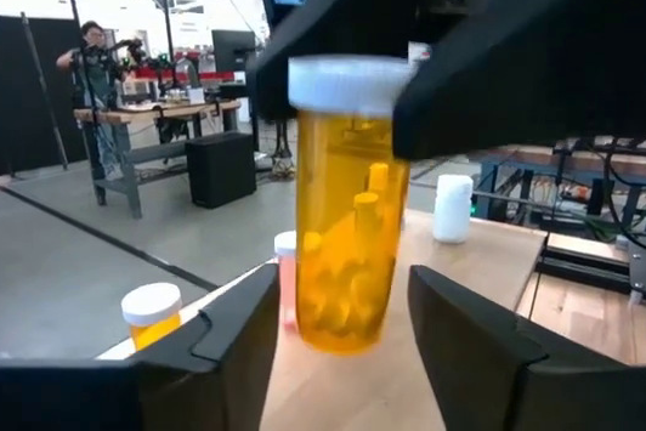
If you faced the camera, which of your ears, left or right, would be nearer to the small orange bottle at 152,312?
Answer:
right
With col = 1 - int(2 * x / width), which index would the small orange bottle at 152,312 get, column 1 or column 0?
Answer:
column 1
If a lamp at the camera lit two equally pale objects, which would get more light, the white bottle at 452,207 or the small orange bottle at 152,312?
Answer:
the small orange bottle
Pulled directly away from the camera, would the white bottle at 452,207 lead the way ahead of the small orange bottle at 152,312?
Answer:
yes
